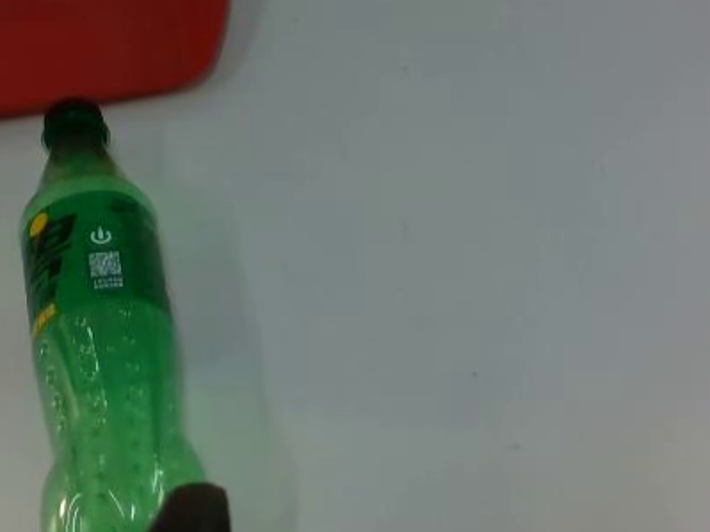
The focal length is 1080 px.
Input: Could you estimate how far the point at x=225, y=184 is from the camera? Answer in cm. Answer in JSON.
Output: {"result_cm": 53.8}
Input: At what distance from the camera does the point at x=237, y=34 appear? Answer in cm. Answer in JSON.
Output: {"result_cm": 61.0}
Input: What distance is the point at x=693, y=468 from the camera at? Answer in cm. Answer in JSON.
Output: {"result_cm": 44.1}
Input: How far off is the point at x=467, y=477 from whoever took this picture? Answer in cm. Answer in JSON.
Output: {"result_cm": 43.7}
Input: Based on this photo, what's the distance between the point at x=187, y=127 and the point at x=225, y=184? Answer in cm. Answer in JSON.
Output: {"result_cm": 4.7}
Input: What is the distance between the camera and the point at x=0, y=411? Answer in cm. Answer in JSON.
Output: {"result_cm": 45.4}
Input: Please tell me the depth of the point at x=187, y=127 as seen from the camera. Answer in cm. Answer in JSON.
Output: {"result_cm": 56.3}
